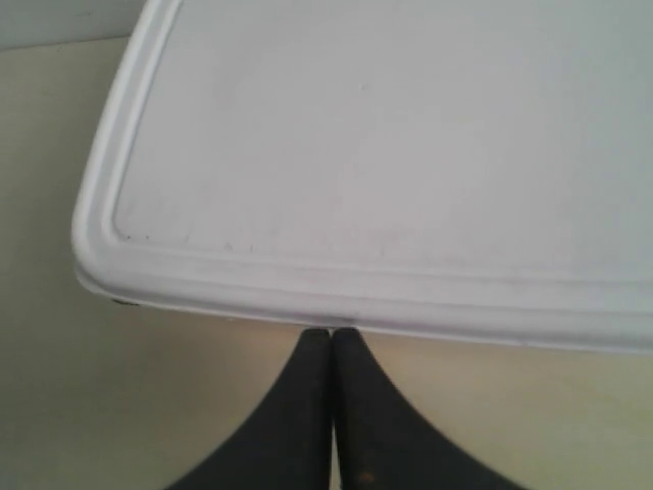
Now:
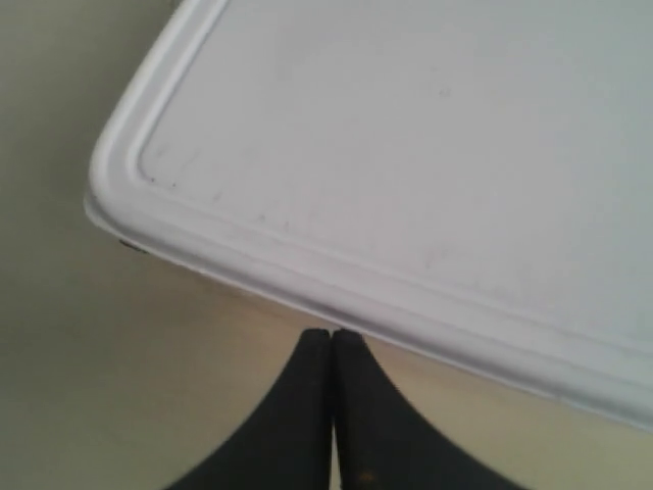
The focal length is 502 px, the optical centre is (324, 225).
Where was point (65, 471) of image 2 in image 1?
out of view
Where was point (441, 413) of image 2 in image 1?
[457, 360]
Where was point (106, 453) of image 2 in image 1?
[167, 470]
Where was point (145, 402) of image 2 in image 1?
[190, 417]
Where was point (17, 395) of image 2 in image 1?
[78, 439]
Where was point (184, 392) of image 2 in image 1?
[222, 399]
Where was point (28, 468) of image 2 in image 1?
out of view
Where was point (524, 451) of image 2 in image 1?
[542, 375]
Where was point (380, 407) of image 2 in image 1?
on the gripper
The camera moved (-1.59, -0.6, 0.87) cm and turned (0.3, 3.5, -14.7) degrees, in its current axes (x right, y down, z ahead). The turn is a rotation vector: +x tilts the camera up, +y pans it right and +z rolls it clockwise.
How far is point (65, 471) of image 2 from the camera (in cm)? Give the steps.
Same point in image 1: out of view, so can't triangulate
Estimated depth ~ 17.5 cm
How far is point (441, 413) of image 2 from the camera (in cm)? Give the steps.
Same point in image 1: (457, 360)
Lens distortion: small
Corrected for the turn = (457, 360) rotated by (-0.3, -3.5, 14.7) degrees = (387, 386)
Parallax in x = 387 - 441 = -54 px
Pixels from centre = 387 - 324 = 63 px
Depth = (focal length * move right - pixels from centre * move ahead) / parallax = (502 * (-1.59) - 63 * 0.87) / (-54) = (-798.18 - 54.81) / (-54) = -852.99 / (-54) = 15.8 cm
